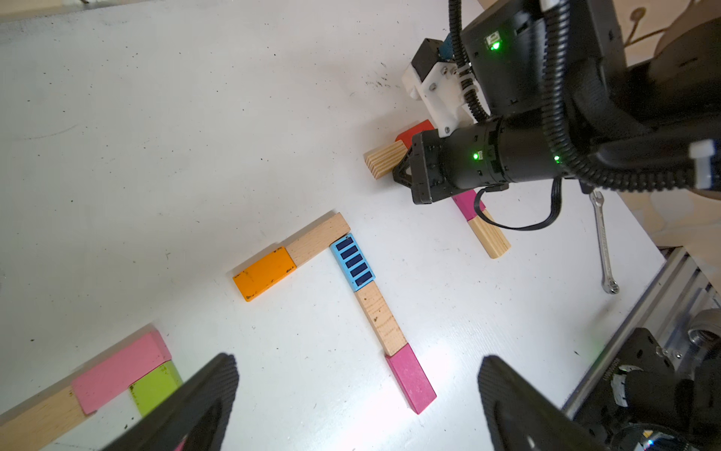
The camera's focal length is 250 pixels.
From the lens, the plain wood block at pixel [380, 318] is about 27.7 cm away.
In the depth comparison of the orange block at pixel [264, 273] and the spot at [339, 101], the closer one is the orange block at pixel [264, 273].
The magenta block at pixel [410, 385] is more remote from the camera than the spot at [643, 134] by 12.2 cm.
